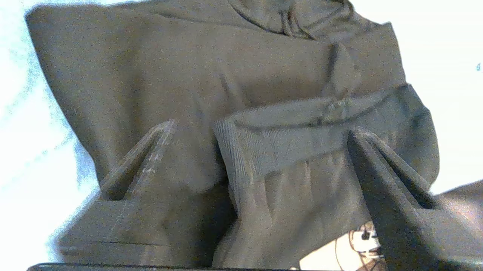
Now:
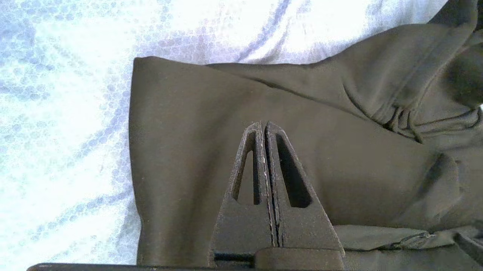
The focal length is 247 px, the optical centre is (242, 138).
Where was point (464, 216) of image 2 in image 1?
[366, 90]
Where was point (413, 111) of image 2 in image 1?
[298, 15]
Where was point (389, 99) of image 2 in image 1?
[274, 8]
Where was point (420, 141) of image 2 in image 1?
[313, 39]
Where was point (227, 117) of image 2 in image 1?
[136, 47]
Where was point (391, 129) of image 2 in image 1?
[287, 34]
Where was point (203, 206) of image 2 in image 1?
[140, 123]
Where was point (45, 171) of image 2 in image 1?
out of view
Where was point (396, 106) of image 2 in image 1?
[280, 12]
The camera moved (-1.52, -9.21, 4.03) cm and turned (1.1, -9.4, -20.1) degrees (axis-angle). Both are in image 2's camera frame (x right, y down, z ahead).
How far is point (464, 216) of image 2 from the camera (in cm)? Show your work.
Same point in image 1: (366, 90)
Lens distortion: small
Without the rotation = (366, 90) rotated by (-1.1, 9.4, 20.1) degrees = (430, 148)
Parallax in y = 148 − 216 = -68 px
Pixels from centre = 148 − 138 = 10 px
Depth = (focal length × move down − pixels from centre × move ahead) / parallax = (247 × (-9.21) − 10 × 4.03) / (-68) = (-2274.87 − 40.3) / (-68) = -2315.17 / (-68) = 34.0 cm
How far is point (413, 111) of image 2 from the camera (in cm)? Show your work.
Same point in image 1: (298, 15)
Lens distortion: small
Without the rotation = (298, 15) rotated by (-1.1, 9.4, 20.1) degrees = (383, 48)
Parallax in y = 48 − 111 = -63 px
Pixels from centre = 48 − 138 = -90 px
Depth = (focal length × move down − pixels from centre × move ahead) / parallax = (247 × (-9.21) − (-90) × 4.03) / (-63) = (-2274.87 − (-362.7)) / (-63) = -1912.17 / (-63) = 30.4 cm
